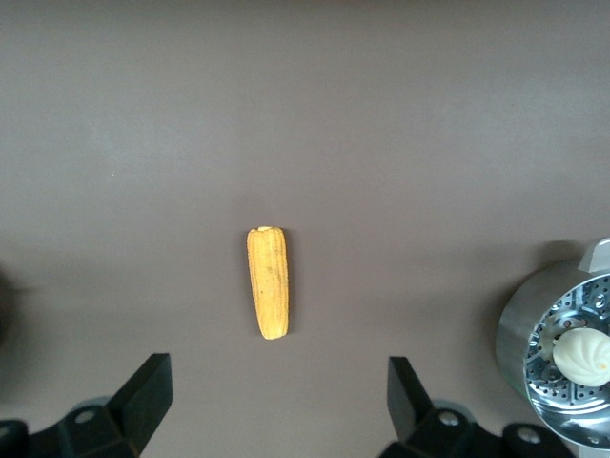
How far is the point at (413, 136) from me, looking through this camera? Approximately 19.7 in
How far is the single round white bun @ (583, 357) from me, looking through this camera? Approximately 19.5 in
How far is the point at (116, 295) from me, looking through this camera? Approximately 21.2 in
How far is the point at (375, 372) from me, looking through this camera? Approximately 21.5 in
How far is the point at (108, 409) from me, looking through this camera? Approximately 4.5 in
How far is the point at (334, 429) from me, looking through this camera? Approximately 22.1 in
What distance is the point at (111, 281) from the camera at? Approximately 21.1 in
